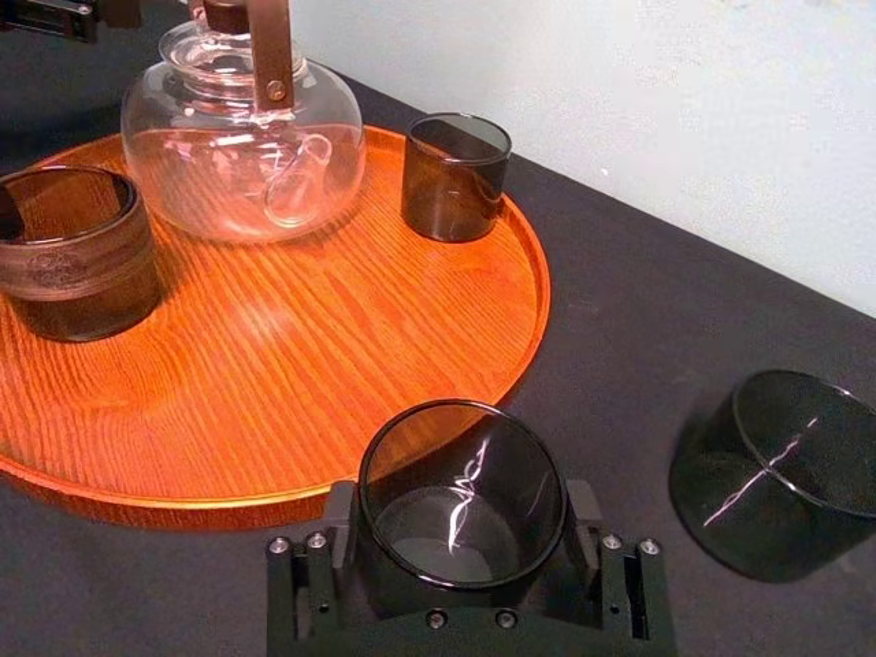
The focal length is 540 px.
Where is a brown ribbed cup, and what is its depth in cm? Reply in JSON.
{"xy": [69, 255], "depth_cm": 22.4}
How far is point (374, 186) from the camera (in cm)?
39.2
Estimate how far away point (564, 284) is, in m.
0.340
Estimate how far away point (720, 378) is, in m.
0.294
